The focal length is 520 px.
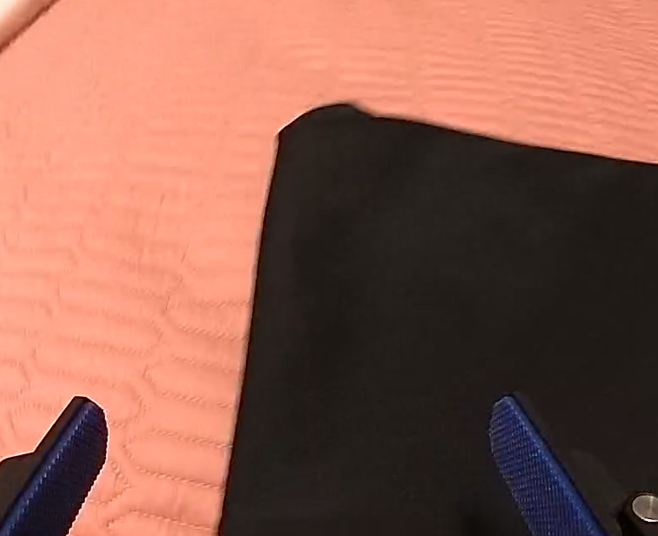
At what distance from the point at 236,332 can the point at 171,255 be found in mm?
65

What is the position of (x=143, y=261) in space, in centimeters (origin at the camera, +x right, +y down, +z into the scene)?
(-10.3, -0.4, 27.6)

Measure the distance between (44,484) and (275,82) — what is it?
0.355 meters

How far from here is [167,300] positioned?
0.850 feet

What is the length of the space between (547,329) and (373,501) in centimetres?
11.4

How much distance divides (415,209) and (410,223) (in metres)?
0.011

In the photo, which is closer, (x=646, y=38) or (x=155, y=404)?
(x=155, y=404)

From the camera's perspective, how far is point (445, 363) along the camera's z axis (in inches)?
8.76

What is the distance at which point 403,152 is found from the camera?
0.995 feet

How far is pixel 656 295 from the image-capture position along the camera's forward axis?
0.791ft

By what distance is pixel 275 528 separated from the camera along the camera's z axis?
181mm

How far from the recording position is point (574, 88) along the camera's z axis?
1.229 ft

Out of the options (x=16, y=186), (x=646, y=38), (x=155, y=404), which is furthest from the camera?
(x=646, y=38)

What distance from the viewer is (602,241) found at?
0.264m

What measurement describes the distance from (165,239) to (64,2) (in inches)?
18.99

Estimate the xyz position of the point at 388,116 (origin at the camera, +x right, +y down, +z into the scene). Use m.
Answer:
(0.039, -0.098, 0.326)

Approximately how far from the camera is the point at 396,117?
0.325 meters

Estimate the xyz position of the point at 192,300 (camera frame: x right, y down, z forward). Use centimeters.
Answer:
(-6.9, 1.7, 25.9)

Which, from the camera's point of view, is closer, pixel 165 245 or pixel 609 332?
pixel 609 332

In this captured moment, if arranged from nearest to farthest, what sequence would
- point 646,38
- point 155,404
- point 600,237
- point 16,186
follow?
point 155,404, point 600,237, point 16,186, point 646,38

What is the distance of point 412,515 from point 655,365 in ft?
0.463

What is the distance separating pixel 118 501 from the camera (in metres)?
0.194

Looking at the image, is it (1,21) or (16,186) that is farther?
(1,21)
